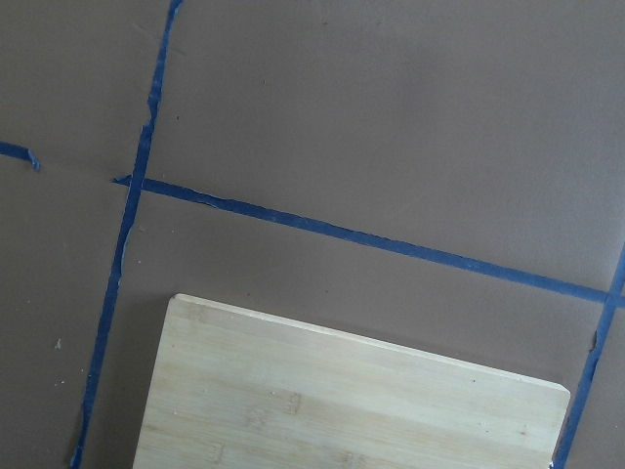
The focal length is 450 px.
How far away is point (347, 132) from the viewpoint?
363 mm

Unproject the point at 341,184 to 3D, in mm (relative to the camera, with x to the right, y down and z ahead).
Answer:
(22, -40, 366)

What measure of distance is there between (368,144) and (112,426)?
0.32 meters

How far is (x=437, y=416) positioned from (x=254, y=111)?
11.33 inches

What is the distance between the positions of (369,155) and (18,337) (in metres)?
0.33

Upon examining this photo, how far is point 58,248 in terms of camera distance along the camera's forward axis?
371 millimetres

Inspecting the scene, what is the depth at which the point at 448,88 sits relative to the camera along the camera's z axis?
35.9 cm

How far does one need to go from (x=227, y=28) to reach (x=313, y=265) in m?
0.20

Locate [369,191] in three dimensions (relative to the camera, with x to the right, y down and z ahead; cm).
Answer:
(4.5, -3.3, 36.7)

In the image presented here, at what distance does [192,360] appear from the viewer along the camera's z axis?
36.4cm

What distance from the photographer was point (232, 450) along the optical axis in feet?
1.21

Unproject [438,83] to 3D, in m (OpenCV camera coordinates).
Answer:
(0.100, -0.119, 0.359)

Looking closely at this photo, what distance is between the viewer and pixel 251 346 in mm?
363

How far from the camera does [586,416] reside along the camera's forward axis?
384 mm

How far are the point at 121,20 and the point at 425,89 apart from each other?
24.6cm

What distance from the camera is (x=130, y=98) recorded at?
14.17 inches

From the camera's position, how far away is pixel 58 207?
368 millimetres

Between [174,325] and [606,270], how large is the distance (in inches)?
14.05
